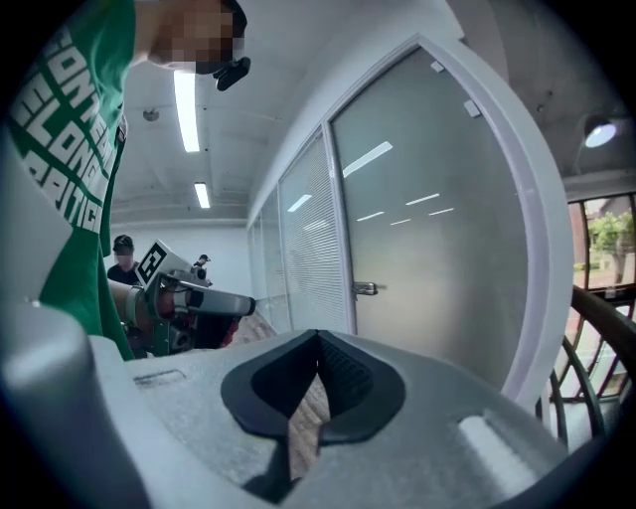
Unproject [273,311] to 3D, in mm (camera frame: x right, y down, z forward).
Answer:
(-808, 971, 2552)

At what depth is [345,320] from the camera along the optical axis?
1.021 metres

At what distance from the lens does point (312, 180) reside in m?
1.231

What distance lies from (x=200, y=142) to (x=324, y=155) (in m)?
2.750

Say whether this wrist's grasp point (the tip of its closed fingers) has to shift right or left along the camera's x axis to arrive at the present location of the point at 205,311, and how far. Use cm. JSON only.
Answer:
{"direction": "left", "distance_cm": 12.8}

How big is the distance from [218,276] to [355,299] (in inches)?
174.04

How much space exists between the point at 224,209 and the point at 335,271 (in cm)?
459.0

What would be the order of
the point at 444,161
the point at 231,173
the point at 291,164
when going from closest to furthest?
the point at 444,161 < the point at 291,164 < the point at 231,173

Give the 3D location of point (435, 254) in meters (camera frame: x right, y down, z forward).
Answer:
(0.504, -0.017, 0.546)

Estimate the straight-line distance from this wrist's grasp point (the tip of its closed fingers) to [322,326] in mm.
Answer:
1306

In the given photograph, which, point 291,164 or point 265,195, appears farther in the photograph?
point 265,195

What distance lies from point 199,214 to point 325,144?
4.450 m

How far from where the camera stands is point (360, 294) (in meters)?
0.933

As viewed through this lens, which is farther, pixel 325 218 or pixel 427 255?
pixel 325 218

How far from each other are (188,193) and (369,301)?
16.753ft

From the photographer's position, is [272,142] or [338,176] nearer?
[338,176]

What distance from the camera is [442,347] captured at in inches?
19.97

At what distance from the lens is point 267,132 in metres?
2.153

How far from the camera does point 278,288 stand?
2.184 meters

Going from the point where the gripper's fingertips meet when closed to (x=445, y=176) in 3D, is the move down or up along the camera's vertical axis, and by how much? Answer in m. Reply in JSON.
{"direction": "up", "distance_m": 0.391}

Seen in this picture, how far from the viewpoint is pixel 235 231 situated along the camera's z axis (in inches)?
171.32

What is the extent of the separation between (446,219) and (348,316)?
80.8 centimetres

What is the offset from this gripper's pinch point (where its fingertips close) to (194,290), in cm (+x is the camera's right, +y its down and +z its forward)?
(-14.4, -1.3, 4.2)

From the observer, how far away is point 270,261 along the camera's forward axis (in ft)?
7.970

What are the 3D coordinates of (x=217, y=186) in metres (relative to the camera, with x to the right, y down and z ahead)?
(-2.779, -1.963, 3.408)

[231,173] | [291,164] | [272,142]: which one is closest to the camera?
[291,164]

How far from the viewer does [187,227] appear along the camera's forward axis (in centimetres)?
351.4
